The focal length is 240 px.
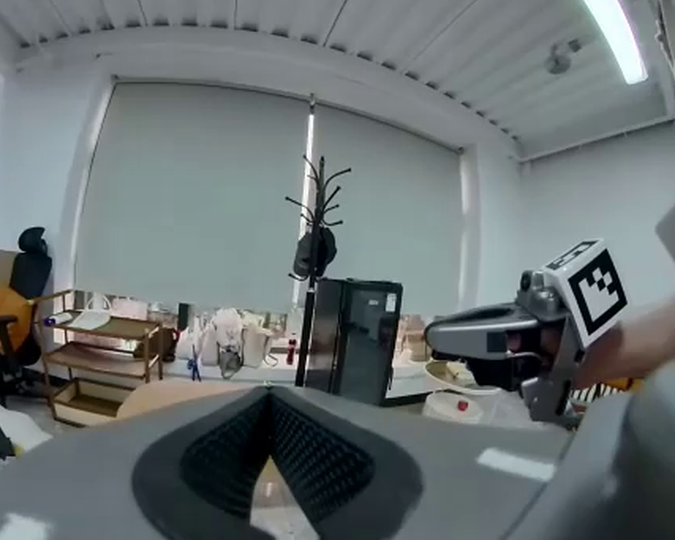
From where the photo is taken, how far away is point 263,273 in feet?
5.72

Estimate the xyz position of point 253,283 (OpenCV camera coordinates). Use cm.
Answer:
(-62.4, 10.3, 171.4)

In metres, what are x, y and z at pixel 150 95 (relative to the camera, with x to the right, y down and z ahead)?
(-1.459, -1.524, 1.327)

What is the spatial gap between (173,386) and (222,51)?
2.38 meters

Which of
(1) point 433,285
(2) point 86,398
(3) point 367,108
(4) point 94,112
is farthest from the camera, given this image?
(1) point 433,285

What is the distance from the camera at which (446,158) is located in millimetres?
2580

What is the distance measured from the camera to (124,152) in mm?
1264

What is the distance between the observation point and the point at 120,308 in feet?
5.20

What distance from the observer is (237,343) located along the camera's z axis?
1497 millimetres

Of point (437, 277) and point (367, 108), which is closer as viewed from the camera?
point (367, 108)

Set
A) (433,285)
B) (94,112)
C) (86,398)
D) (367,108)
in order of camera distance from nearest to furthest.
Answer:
1. (86,398)
2. (94,112)
3. (367,108)
4. (433,285)

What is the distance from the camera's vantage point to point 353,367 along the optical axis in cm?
136.8

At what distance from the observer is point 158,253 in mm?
1413

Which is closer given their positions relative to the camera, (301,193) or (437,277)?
(301,193)

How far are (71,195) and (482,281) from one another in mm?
3761

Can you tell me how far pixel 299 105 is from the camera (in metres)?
1.87

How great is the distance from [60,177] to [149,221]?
787 millimetres

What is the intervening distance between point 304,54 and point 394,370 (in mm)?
2744

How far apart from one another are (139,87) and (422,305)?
3309 mm

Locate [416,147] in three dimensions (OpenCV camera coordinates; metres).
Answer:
(0.865, -1.252, 2.386)

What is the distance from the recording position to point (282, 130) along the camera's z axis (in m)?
1.80

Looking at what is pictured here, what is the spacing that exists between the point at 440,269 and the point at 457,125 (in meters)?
1.53

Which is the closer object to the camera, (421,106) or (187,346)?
(187,346)
